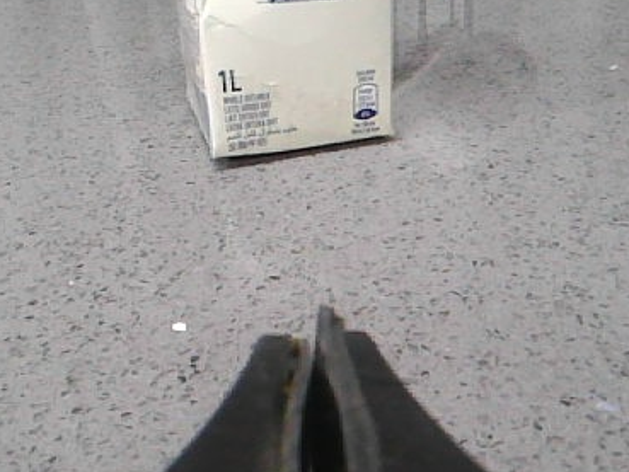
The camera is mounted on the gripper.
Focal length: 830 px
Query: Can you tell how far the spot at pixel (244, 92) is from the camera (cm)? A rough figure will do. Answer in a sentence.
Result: From the lens, the spot at pixel (244, 92) is about 31cm away.
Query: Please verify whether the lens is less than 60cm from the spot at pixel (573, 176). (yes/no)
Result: yes
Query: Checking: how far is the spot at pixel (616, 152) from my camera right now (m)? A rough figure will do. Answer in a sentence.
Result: In camera coordinates, the spot at pixel (616, 152) has a depth of 0.31m.
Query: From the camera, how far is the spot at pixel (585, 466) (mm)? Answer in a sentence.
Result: The distance from the camera to the spot at pixel (585, 466) is 187mm.
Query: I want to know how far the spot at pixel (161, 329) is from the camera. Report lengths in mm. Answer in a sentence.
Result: The estimated depth of the spot at pixel (161, 329) from the camera is 237mm.
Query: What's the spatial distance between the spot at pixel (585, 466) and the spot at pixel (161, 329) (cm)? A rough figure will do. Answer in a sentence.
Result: The estimated distance from the spot at pixel (161, 329) to the spot at pixel (585, 466) is 12cm.
